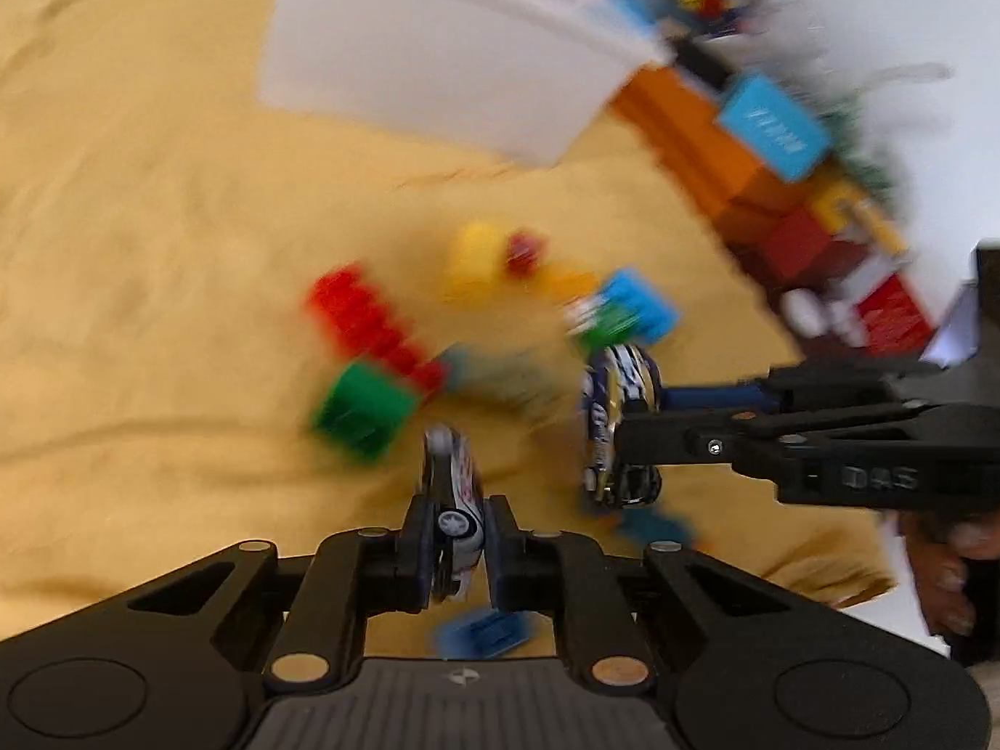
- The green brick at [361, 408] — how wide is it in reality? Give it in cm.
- 3.1 cm
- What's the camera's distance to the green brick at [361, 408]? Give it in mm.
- 197 mm
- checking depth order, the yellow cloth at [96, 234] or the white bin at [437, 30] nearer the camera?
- The yellow cloth
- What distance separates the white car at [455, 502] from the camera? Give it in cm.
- 14.0 cm
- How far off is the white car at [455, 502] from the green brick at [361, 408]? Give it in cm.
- 7.0 cm
